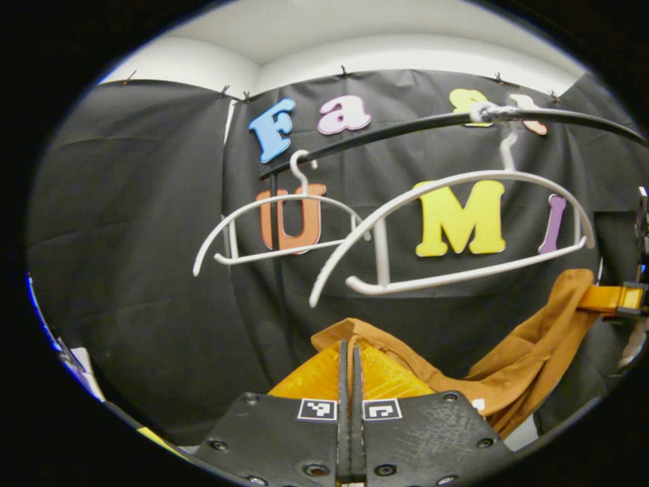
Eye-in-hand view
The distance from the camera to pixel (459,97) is 20.9 inches.
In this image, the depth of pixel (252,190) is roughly 32.3 inches.
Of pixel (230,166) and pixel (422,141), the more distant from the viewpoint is pixel (230,166).
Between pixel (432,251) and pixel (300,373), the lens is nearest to pixel (300,373).
